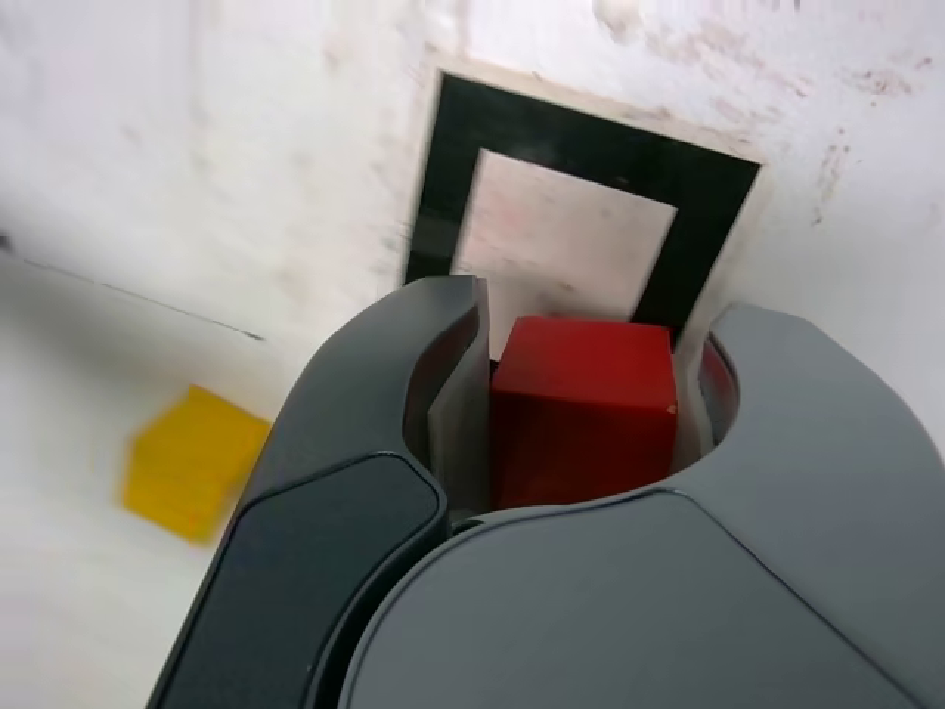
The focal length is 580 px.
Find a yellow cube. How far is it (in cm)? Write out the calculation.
Pixel: (188, 461)
Endpoints: (156, 524), (221, 398)
Span in the image = sqrt((221 - 156)^2 + (524 - 398)^2) = 142 px
Real span: about 5.5 cm
Depth = focal length * real span / span in the image = 580 * 5.5 / 142 = 22.5 cm
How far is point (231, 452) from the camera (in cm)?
23.2
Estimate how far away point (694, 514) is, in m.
0.063
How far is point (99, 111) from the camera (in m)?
0.198
